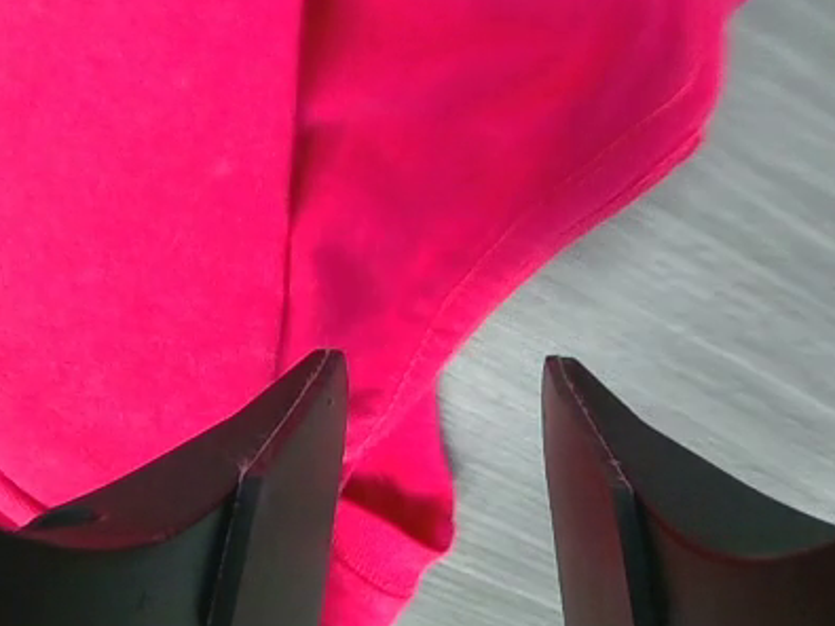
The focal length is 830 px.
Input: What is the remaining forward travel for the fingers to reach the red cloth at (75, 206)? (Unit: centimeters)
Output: About 3.0 cm
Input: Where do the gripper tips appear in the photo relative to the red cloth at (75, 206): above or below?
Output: Below
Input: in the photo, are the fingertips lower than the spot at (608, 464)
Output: No
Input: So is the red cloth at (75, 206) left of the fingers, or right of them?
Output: Left
